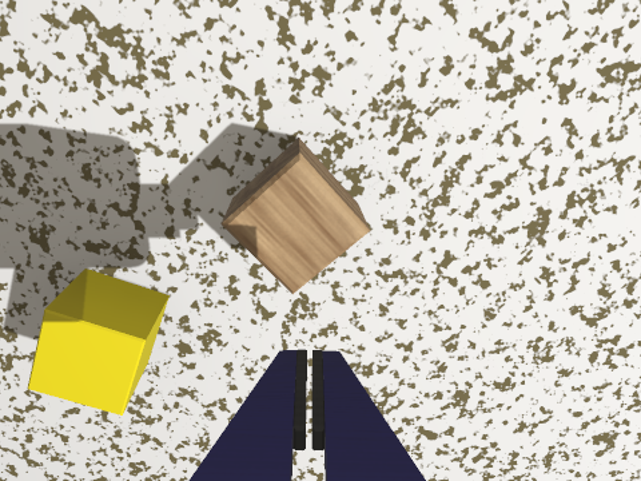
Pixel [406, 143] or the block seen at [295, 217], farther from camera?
pixel [406, 143]
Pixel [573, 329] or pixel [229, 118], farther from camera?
pixel [573, 329]
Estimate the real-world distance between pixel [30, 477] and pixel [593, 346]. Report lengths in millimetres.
216 mm
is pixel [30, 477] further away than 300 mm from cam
no
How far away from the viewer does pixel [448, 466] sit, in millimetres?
188 mm
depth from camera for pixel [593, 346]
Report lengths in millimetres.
171 mm
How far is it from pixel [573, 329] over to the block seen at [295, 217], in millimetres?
111 mm
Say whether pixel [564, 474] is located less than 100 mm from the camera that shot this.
no
